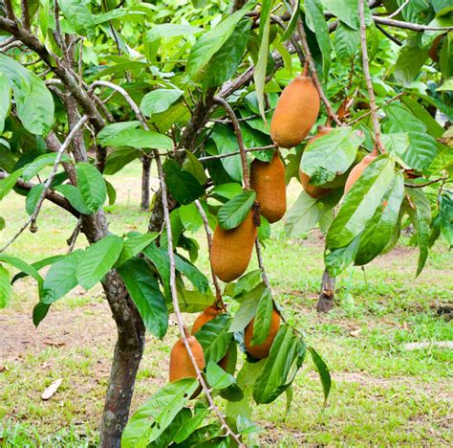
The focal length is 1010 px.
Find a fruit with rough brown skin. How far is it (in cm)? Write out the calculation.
Location: (294, 112)
Edges: (281, 146), (309, 77)
Apparent span = √((309 − 281)² + (146 − 77)²) = 74 px
True span ≈ 17.6 cm
Distance from the camera = focal length × true span / apparent span = 1010 × 17.6 / 74 = 240.2 cm
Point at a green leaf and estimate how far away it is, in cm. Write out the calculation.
Location: (360, 203)
Edges: (331, 250), (389, 157)
Apparent span = √((389 − 331)² + (250 − 157)²) = 110 px
True span ≈ 22.7 cm
Distance from the camera = focal length × true span / apparent span = 1010 × 22.7 / 110 = 208.4 cm
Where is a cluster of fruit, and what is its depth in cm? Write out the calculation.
Location: (270, 207)
Edges: (199, 391), (313, 83)
Apparent span = √((313 − 199)² + (391 − 83)²) = 328 px
True span ≈ 85.1 cm
Distance from the camera = focal length × true span / apparent span = 1010 × 85.1 / 328 = 262.0 cm
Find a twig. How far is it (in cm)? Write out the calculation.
Location: (315, 73)
Edges: (297, 20), (339, 125)
Apparent span = √((339 − 297)² + (125 − 20)²) = 113 px
True span ≈ 27.0 cm
Distance from the camera = focal length × true span / apparent span = 1010 × 27.0 / 113 = 241.3 cm
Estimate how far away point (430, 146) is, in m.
2.63
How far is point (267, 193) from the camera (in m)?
2.78
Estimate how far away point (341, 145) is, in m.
2.26
